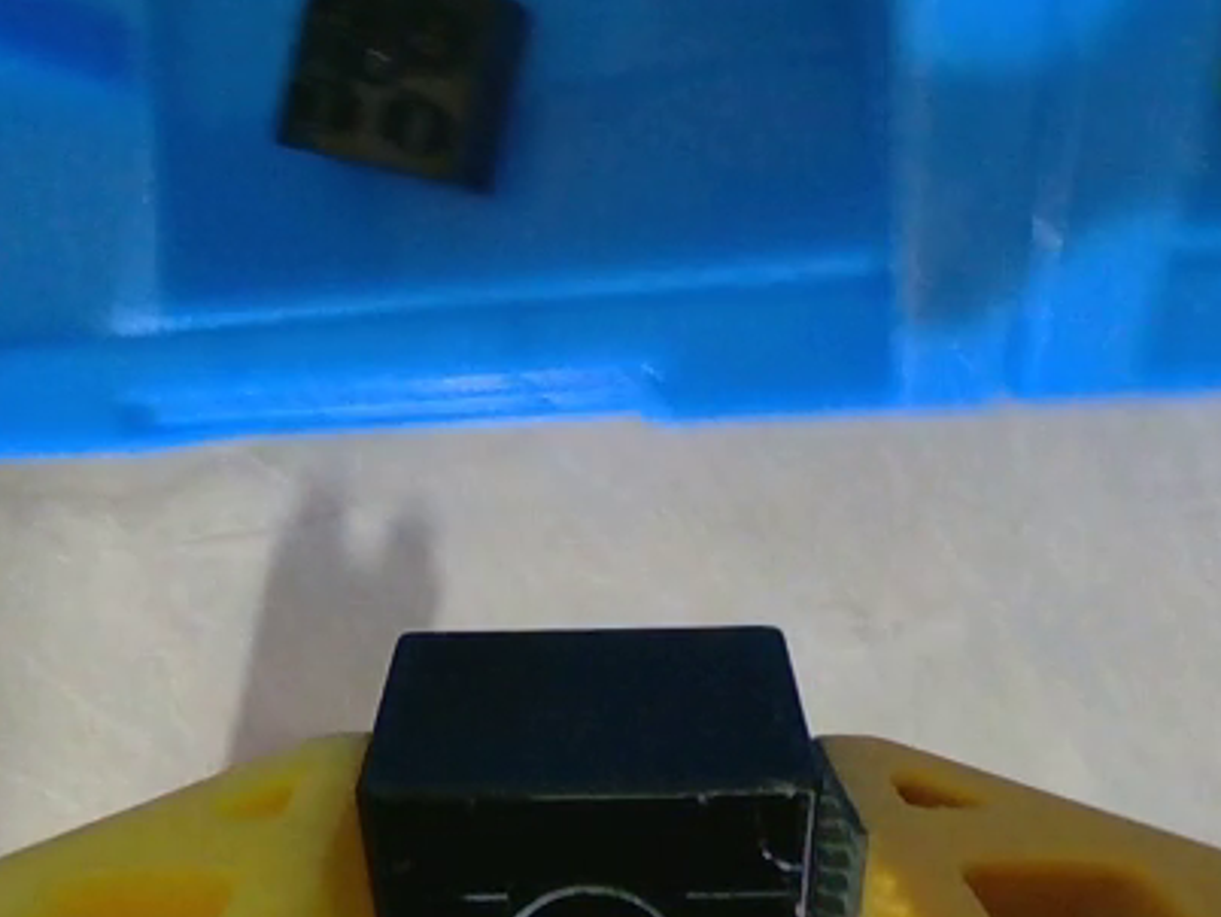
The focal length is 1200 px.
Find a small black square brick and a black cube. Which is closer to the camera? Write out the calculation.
Small black square brick: pixel (405, 53), depth ≈ 18.5 cm
Black cube: pixel (587, 803), depth ≈ 7.7 cm
Compare the depths: 7.7 < 18.5
Closer to the camera: black cube
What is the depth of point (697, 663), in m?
0.089
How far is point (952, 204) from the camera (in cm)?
10.5
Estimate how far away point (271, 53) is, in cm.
21.0
